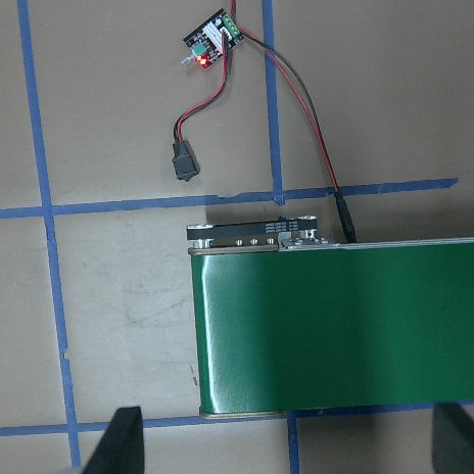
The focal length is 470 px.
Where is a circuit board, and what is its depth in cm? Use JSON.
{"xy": [214, 42], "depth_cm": 46.5}
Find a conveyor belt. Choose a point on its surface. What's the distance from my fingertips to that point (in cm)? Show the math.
Where the fingertips would meet: pixel (283, 414), depth: about 16.0 cm
Conveyor belt: pixel (378, 325), depth: about 43.1 cm
Ahead = object depth - fingertip depth = 43.1 - 16.0 = 27.1 cm
Right of the fingertips: about 10.7 cm
Down from the fingertips: about 1.6 cm
Straight-line distance = sqrt(ahead^2 + right^2 + down^2) = sqrt(27.1^2 + 10.7^2 + 1.6^2) = 29.2 cm
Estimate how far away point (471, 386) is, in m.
0.440
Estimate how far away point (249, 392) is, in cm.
43.5
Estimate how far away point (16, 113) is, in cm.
47.7
